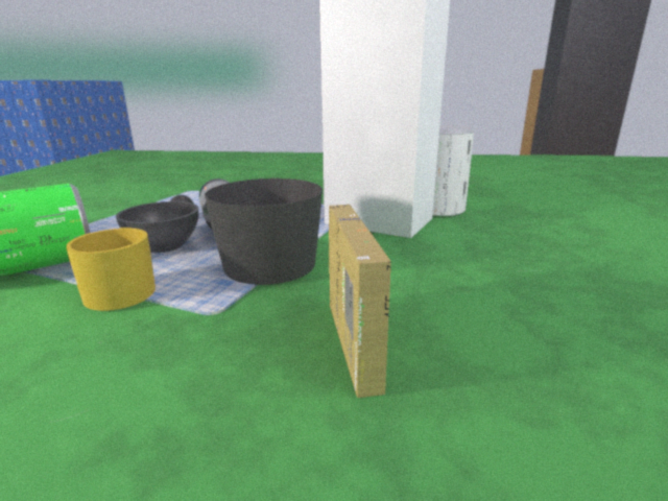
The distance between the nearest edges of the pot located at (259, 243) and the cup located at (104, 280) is 52mm.
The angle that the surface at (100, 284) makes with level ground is 89°.
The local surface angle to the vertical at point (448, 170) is 0°.
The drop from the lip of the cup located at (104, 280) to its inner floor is 42mm.
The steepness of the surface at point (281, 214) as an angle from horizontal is 85°.
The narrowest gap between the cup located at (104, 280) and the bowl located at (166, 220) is 40mm.
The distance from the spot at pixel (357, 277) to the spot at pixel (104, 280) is 211mm.
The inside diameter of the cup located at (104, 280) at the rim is 52mm.
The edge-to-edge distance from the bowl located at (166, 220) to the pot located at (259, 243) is 42mm.
